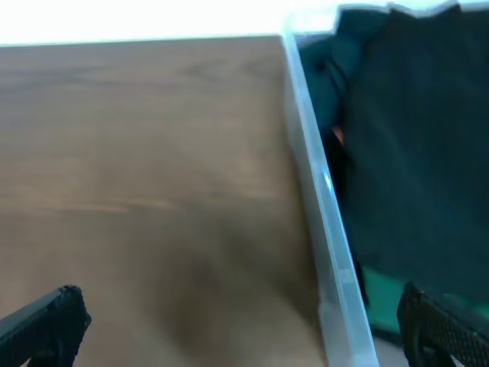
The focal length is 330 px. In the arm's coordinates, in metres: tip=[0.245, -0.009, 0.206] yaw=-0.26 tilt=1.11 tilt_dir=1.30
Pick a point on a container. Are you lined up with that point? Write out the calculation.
Container: at (349, 310)
Where the gripper would land if it went straight down: below the image
Offset right in the image ≈ 0.063 m
Offset up in the image ≈ 0.021 m
Image right, in the arm's axes = (cos(yaw), sin(yaw)) = (cos(-0.26), sin(-0.26)) = (0.966, -0.257)
Image up, in the arm's axes = (-sin(yaw), cos(yaw)) = (0.257, 0.966)
Move = offset right × image right + offset up × image up = 0.063 × (0.966, -0.257) + 0.021 × (0.257, 0.966) = (0.066, 0.004) m
New position = tip + move = (0.245, -0.009) + (0.066, 0.004) = (0.311, -0.005) m
Length of the move = √(0.066² + 0.004²) = 0.066 m
Lined up (within 0.02 m)? 0.066 ≥ 0.02, so no
